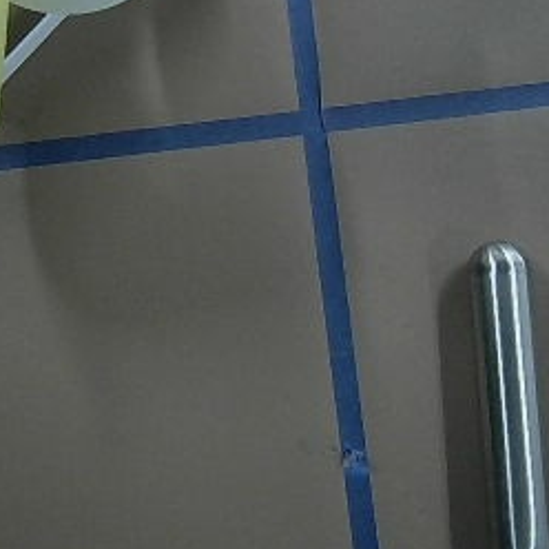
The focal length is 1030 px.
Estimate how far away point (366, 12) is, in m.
0.41
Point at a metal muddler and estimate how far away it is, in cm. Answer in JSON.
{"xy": [501, 273], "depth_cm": 39.0}
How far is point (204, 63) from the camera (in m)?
0.41
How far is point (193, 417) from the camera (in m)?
0.40
